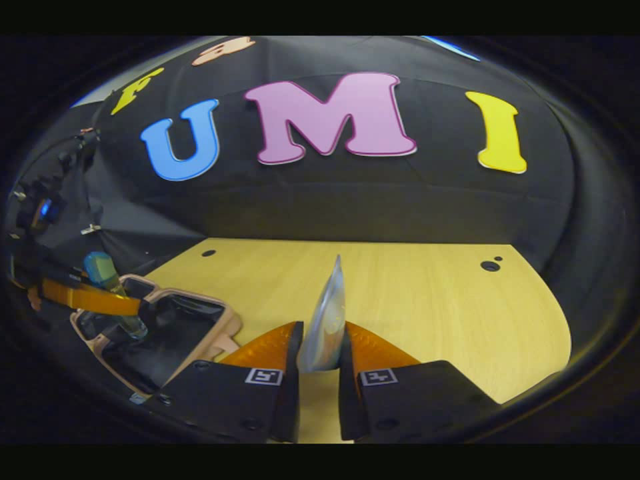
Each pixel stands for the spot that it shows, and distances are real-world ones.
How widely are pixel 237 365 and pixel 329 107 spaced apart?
525mm

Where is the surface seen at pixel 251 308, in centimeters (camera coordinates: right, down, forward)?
(-14.0, 15.7, 37.5)

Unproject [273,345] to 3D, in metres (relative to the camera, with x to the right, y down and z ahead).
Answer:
(-0.027, 0.068, 0.098)

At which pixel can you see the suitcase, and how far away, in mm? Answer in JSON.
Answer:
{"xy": [221, 321], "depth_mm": 265}

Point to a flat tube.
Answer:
[328,313]

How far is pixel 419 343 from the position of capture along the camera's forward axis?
24.7cm

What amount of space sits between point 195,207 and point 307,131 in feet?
1.644

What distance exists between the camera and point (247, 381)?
0.055 m

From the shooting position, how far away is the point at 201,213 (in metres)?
0.643

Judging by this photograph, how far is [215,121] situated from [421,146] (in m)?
0.553

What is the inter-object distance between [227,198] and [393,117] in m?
0.550

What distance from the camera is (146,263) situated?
615 millimetres

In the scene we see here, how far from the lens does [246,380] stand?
0.056 metres

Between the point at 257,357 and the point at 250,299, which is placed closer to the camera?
the point at 257,357

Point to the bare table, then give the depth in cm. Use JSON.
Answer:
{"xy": [421, 307], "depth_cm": 32.5}

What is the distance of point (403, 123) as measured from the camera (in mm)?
361

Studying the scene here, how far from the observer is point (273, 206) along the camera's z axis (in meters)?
0.584

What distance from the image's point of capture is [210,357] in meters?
0.210

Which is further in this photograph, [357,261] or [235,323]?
[357,261]

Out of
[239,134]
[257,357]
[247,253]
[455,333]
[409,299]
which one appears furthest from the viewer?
[247,253]
